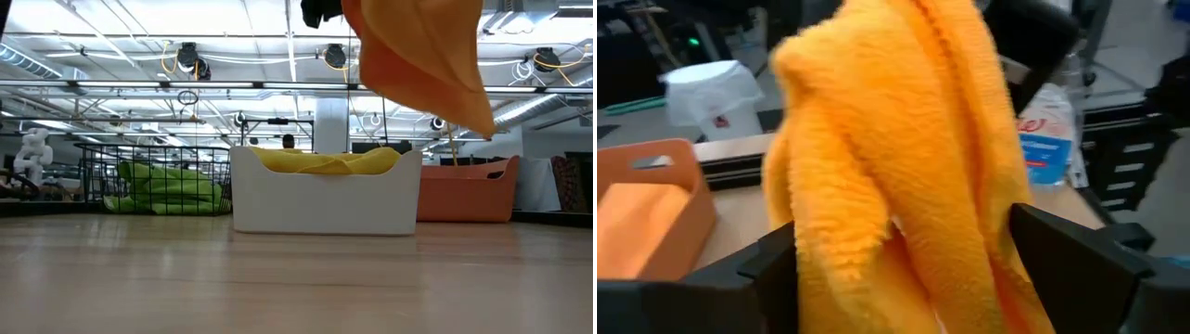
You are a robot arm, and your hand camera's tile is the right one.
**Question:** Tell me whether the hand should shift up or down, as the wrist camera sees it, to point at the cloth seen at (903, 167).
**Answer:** Up.

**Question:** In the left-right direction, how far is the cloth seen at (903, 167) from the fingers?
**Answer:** 8 millimeters left.

